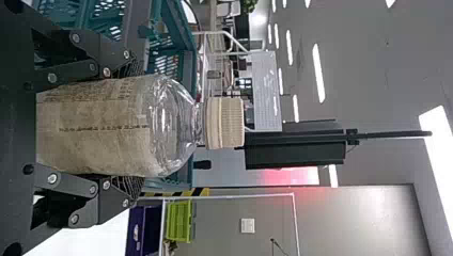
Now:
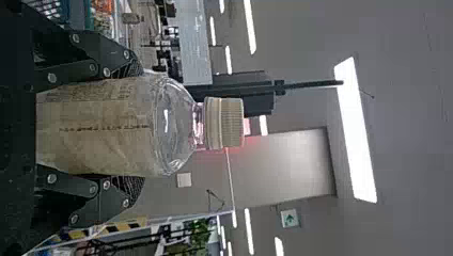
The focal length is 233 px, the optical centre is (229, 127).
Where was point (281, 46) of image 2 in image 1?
[353, 94]
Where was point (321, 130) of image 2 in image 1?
[406, 187]
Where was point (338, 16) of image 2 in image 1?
[419, 63]
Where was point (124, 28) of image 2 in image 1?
[207, 82]
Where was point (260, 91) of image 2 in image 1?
[329, 139]
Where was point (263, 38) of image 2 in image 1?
[333, 87]
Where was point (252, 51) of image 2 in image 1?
[321, 100]
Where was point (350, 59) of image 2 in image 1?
[439, 108]
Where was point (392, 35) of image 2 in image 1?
out of view
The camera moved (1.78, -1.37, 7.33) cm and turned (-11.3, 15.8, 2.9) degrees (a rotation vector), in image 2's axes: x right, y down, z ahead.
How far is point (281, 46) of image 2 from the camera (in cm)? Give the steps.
In image 1: (353, 94)
Lens distortion: small
Corrected for the turn = (353, 94) rotated by (11.3, -15.8, -2.9) degrees = (280, 46)
Disparity in x = 280 - 281 = -1 px, too small to triangulate
Depth by eye: about 343.5 cm
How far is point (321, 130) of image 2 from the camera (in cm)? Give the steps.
In image 1: (406, 187)
Lens distortion: small
Corrected for the turn = (406, 187) rotated by (11.3, -15.8, -2.9) degrees = (319, 128)
Disparity in x = 319 - 321 = -2 px, too small to triangulate
Depth by eye: about 247.2 cm
